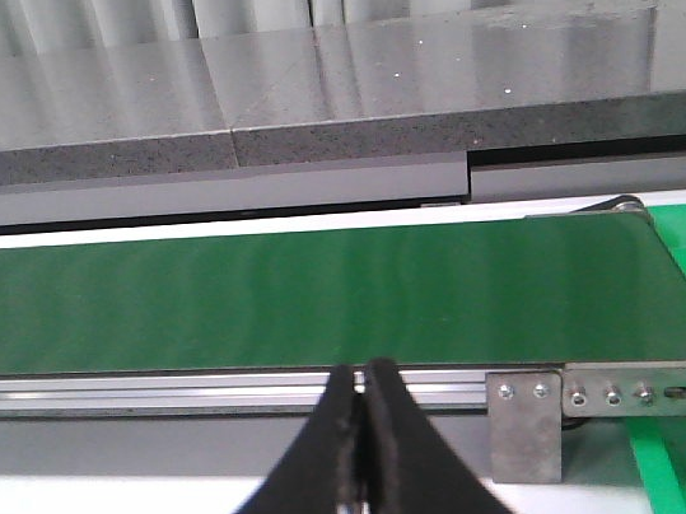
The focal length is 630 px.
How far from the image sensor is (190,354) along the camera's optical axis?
331 millimetres

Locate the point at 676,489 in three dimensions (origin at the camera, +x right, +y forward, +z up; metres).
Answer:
(0.141, 0.267, -0.098)

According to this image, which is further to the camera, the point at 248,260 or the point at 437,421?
the point at 248,260

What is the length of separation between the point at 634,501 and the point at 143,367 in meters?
0.25

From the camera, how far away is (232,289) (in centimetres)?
38.5

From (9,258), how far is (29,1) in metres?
0.95

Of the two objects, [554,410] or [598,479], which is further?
[598,479]

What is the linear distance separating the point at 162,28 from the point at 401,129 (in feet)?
2.70

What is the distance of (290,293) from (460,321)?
0.343ft

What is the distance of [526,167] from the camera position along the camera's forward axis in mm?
591

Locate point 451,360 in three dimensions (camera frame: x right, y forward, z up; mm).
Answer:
(51, 298, -49)

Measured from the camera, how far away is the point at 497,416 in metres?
0.30

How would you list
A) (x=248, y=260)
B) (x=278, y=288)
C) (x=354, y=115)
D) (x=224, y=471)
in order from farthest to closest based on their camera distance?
1. (x=354, y=115)
2. (x=248, y=260)
3. (x=278, y=288)
4. (x=224, y=471)

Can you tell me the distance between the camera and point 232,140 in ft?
1.96

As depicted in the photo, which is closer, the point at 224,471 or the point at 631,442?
the point at 631,442

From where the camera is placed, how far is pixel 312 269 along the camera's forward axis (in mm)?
394

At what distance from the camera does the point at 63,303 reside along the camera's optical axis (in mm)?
399

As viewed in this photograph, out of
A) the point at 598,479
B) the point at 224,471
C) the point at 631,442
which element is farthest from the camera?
the point at 224,471

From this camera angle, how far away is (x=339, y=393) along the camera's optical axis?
10.0 centimetres

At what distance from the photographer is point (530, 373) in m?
0.29

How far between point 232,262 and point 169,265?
44mm

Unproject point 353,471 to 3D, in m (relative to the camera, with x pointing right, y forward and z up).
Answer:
(0.001, 0.081, -0.027)
